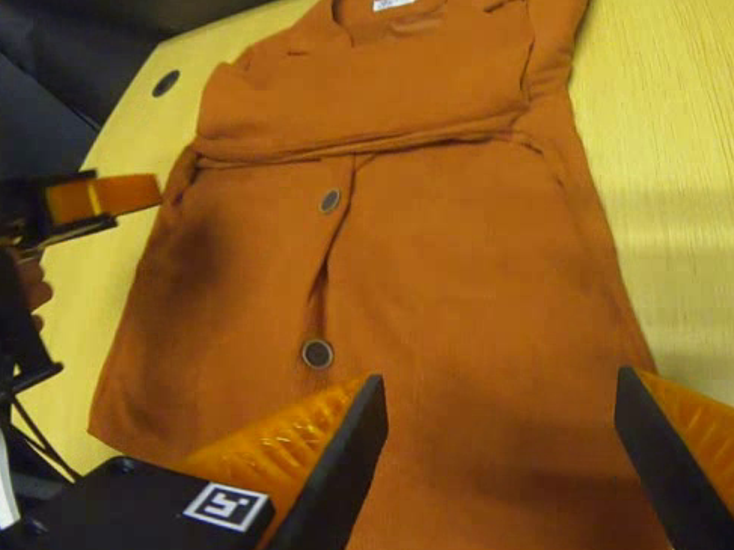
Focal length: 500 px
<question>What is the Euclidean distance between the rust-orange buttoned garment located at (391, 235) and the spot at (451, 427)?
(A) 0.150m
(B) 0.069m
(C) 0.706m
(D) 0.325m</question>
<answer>(A) 0.150m</answer>
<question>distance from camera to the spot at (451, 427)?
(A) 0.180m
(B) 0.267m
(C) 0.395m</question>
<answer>(B) 0.267m</answer>
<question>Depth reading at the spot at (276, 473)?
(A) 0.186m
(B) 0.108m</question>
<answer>(B) 0.108m</answer>
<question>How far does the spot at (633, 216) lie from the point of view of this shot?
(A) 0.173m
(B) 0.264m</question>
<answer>(B) 0.264m</answer>
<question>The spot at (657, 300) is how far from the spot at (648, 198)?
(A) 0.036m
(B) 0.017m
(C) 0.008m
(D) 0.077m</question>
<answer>(D) 0.077m</answer>
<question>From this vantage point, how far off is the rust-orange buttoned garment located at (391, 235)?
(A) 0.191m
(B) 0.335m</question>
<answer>(B) 0.335m</answer>
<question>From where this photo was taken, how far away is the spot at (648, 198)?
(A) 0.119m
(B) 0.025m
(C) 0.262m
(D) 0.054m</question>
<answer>(C) 0.262m</answer>
